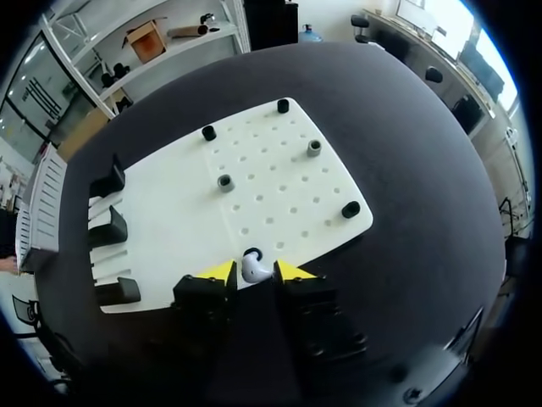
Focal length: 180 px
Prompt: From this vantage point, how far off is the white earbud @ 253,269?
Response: Close to 92 mm.

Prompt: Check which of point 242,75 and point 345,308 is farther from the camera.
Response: Looks like point 242,75.

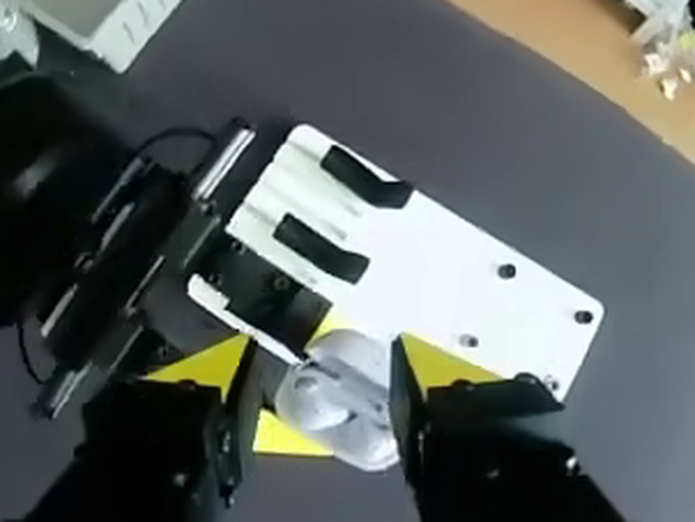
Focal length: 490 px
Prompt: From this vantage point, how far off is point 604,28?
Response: Close to 1227 mm.

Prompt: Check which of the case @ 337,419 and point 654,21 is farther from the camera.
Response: Looks like point 654,21.

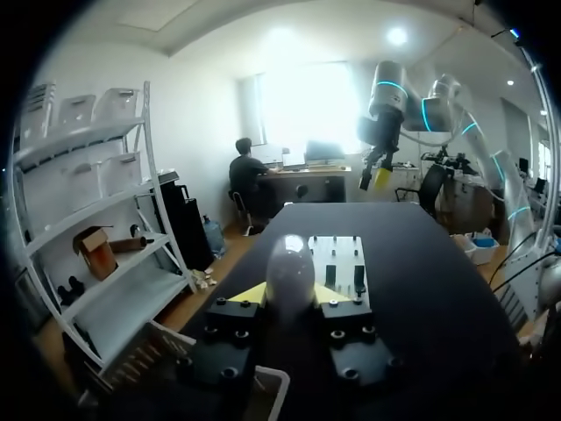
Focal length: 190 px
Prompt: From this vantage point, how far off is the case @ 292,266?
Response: Close to 89 mm.

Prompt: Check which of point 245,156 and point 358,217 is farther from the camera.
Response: Looks like point 245,156.

